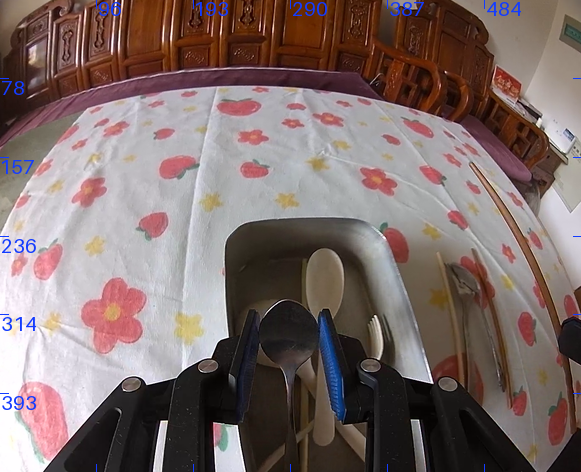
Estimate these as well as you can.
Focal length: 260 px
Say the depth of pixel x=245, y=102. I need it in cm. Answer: Estimated at 43.3 cm.
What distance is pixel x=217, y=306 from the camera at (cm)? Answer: Depth: 19.8 cm.
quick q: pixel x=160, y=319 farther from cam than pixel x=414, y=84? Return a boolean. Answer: false
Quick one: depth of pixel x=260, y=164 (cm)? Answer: Looks like 31.4 cm.
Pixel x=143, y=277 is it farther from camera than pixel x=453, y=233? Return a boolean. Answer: false
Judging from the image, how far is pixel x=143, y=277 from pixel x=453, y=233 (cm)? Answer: About 36.1 cm, straight-line.
